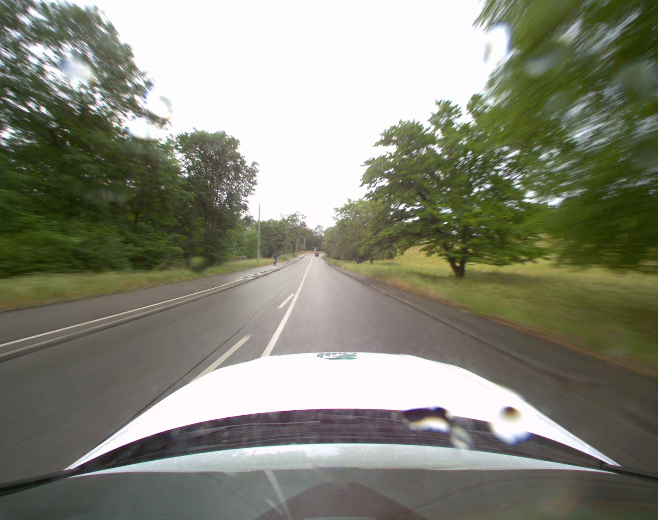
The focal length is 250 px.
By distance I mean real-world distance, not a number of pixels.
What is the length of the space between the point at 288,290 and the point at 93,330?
728 centimetres

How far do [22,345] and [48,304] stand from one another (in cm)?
382

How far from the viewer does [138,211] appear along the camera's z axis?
70.8 ft

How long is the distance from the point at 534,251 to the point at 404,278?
7853mm

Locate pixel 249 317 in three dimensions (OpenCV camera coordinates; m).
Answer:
(-2.12, 1.51, 6.63)

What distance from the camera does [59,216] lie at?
41.7 ft

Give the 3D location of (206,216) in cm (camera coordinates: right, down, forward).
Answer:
(-1273, -450, 2602)

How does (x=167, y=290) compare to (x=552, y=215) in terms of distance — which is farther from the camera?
(x=167, y=290)

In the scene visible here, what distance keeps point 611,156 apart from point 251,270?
2600 centimetres

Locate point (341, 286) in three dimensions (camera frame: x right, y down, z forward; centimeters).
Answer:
(73, 146, 1350)

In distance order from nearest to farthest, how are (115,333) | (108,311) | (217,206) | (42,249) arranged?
(115,333)
(108,311)
(42,249)
(217,206)

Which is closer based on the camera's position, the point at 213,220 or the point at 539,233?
the point at 539,233

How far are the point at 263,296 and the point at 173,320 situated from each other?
4.09 meters

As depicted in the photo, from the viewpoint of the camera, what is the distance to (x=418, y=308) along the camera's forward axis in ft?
23.3

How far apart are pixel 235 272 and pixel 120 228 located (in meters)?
8.74

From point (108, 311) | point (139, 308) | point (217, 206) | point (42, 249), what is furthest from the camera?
point (217, 206)

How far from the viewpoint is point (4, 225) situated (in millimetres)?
10743

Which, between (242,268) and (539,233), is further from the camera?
(242,268)

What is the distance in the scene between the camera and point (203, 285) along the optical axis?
42.6 ft

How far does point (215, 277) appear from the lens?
17021mm

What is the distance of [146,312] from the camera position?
281 inches

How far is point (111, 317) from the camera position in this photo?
252 inches

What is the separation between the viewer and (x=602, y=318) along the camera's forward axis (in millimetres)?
5732
